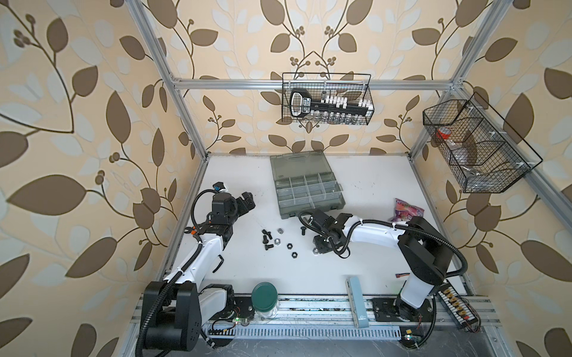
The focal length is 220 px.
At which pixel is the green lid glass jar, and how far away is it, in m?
(264, 296), 0.686 m
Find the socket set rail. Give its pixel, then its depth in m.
(326, 109), 0.858 m
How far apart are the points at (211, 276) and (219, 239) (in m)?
0.347
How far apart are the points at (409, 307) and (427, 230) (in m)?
0.300
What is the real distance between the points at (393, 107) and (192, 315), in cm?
108.0
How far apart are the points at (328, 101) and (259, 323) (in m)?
0.824
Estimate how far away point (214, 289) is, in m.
0.652
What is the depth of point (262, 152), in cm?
126.1
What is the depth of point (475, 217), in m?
0.842
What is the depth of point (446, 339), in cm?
70.1
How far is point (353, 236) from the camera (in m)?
0.613
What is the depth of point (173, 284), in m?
0.425
